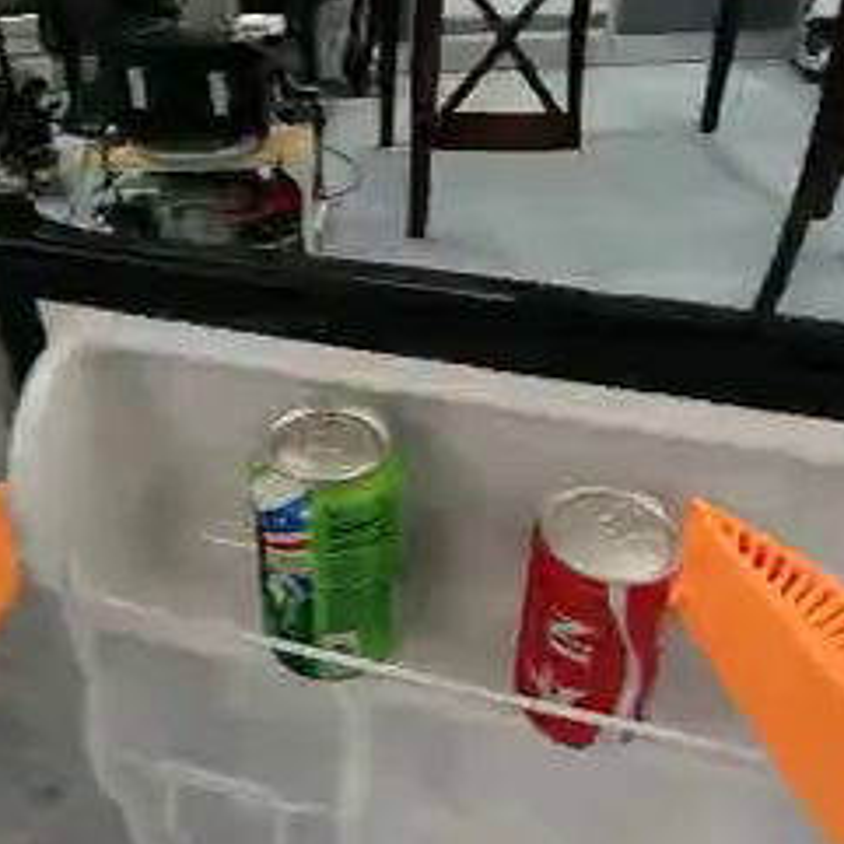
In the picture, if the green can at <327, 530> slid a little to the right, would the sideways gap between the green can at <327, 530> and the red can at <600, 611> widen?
no
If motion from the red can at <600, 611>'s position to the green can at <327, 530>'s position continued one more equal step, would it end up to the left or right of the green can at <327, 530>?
left
